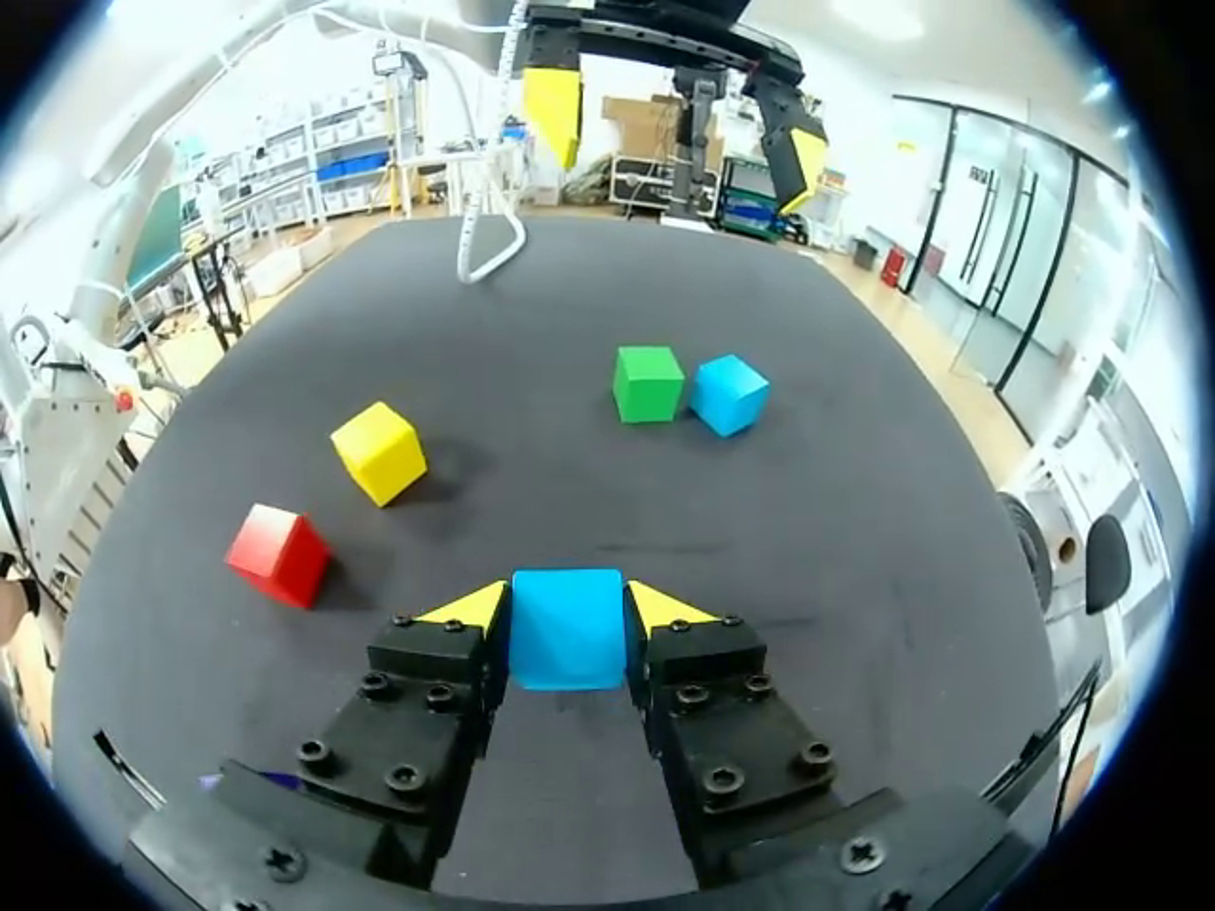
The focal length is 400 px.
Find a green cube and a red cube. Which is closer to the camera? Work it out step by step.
Green cube: at (648, 384), depth ≈ 20.1 cm
Red cube: at (276, 551), depth ≈ 11.4 cm
Comparison: 11.4 < 20.1
Answer: red cube
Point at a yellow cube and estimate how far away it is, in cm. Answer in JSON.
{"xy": [376, 445], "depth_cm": 15.4}
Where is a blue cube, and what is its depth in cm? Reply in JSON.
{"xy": [731, 390], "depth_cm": 19.8}
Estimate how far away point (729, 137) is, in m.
2.978
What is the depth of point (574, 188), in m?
3.353
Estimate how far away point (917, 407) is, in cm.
25.6
